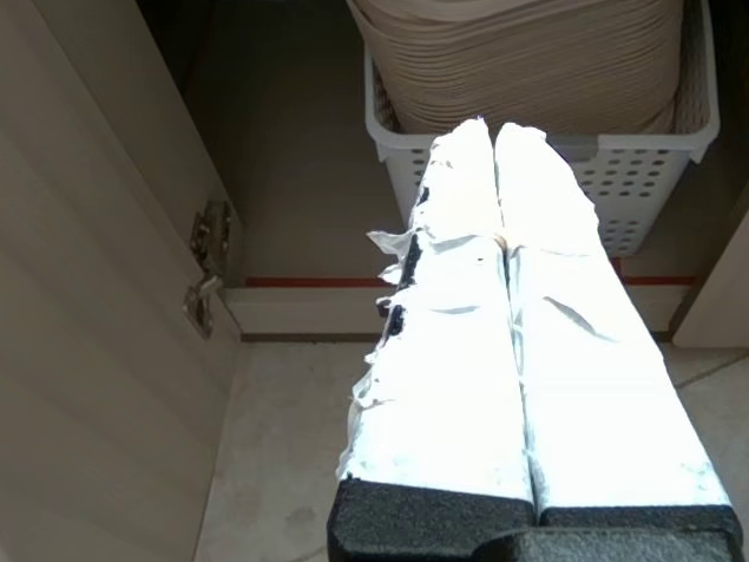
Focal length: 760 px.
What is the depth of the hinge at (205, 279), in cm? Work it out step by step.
Real span ~ 11.1 cm
Endpoints: (201, 334), (213, 201)
Span in the image = sqrt((213 - 201)**2 + (334 - 201)**2) = 134 px
Distance from the camera = focal length * real span / span in the image = 760 * 11.1 / 134 = 63.0 cm
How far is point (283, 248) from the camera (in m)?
0.74
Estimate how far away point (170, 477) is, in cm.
56.6
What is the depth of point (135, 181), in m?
0.50
